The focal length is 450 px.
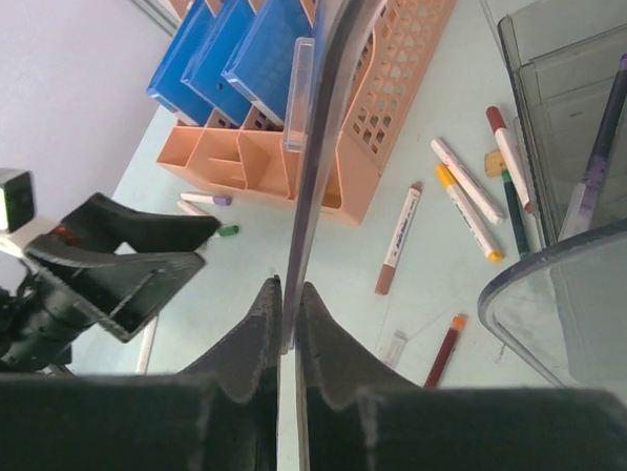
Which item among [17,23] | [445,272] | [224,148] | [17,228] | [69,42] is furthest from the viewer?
[69,42]

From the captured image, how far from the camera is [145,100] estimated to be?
996 millimetres

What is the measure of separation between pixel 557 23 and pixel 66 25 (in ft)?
2.87

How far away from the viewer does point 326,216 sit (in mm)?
535

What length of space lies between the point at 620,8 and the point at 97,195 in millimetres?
427

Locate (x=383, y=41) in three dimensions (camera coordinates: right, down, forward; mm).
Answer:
(75, -208, 488)

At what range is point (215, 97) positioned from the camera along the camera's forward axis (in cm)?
56.2

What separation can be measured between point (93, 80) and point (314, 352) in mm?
994

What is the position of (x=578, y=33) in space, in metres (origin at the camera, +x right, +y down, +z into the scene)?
(0.180, -0.138, 0.313)

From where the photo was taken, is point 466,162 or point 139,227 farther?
point 466,162

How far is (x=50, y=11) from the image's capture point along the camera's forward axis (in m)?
0.82

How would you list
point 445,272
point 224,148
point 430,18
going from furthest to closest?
point 224,148 → point 430,18 → point 445,272

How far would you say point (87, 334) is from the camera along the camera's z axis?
75.2cm

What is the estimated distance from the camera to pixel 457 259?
0.44m

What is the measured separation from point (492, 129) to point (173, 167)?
0.42 metres

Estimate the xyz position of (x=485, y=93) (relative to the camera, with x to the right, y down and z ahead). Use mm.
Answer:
(184, -152, 492)

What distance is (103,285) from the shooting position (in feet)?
1.06

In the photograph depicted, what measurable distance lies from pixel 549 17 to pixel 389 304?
0.28m

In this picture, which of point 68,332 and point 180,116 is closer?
point 68,332

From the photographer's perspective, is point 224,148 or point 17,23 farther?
point 17,23

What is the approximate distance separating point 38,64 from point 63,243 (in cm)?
67.8

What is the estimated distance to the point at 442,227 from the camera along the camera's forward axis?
18.01 inches

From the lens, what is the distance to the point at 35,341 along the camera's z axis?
35.4cm
